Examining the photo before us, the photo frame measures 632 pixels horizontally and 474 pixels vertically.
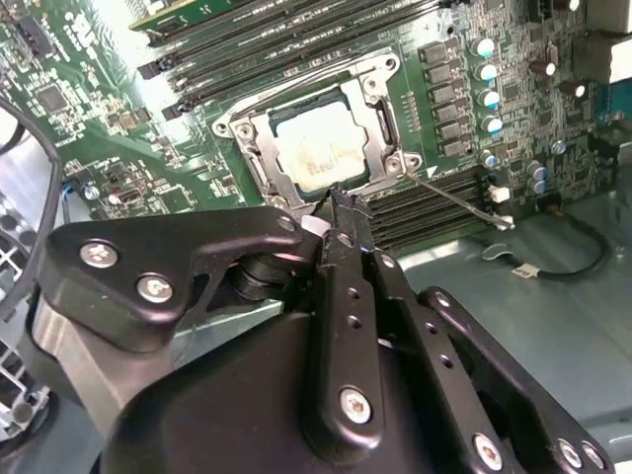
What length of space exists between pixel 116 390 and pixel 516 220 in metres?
0.25

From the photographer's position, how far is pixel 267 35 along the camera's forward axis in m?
0.19

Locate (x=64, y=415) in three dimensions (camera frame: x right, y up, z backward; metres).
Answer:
(-0.162, -0.117, -0.252)

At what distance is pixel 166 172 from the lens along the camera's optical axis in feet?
0.73

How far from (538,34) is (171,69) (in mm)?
182

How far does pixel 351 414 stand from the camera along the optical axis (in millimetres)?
61

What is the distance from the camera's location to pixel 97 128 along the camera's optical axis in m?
0.21

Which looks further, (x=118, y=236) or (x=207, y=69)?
(x=207, y=69)

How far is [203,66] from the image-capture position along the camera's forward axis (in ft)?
0.63

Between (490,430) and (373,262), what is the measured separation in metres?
0.06

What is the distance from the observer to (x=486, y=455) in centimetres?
6.3

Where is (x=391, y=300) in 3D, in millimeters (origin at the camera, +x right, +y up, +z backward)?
(20, -17, -102)

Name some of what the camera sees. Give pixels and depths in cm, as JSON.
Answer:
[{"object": "cpu", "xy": [318, 148], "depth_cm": 21.1}, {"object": "thin lever", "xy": [469, 208], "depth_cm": 23.6}, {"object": "cover", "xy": [330, 86], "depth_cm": 19.6}]

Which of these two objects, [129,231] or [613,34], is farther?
[613,34]

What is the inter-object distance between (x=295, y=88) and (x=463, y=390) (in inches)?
6.55

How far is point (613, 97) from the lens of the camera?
203 mm

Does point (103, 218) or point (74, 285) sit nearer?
point (74, 285)

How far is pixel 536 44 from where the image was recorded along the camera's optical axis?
19.6 centimetres
